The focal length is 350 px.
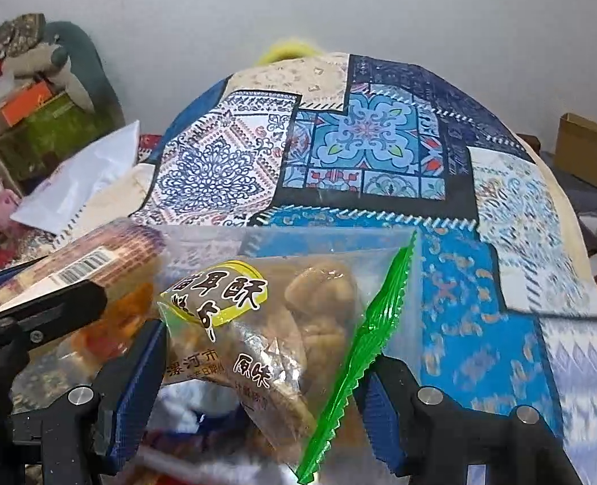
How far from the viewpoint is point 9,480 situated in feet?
0.14

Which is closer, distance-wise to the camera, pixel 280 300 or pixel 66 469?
pixel 66 469

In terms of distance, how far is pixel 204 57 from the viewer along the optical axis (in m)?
1.25

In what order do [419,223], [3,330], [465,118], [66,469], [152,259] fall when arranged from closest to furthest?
[66,469] → [3,330] → [152,259] → [419,223] → [465,118]

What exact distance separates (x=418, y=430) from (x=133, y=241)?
0.476 feet

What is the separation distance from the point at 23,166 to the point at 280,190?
59.69 inches

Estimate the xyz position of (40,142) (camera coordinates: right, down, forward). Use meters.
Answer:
(-1.067, -0.430, 1.143)

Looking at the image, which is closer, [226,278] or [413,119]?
[226,278]

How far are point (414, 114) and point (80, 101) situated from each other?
4.857 ft

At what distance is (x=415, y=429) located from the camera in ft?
0.23

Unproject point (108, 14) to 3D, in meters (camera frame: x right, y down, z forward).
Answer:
(-0.794, -1.015, 1.143)

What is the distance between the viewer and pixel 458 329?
233 millimetres

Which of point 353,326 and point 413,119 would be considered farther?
point 413,119

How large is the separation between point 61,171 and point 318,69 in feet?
2.83

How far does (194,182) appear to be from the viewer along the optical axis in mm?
433

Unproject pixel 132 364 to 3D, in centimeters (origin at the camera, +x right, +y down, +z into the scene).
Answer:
(-4.4, 3.3, 8.4)

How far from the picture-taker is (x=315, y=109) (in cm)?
44.5

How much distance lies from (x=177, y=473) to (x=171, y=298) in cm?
8.5

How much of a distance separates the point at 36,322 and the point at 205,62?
142.5 cm

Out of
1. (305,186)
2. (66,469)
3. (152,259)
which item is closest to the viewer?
(66,469)

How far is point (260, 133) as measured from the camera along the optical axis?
1.439 feet

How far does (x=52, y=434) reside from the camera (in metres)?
0.05

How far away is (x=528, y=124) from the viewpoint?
3.667 ft
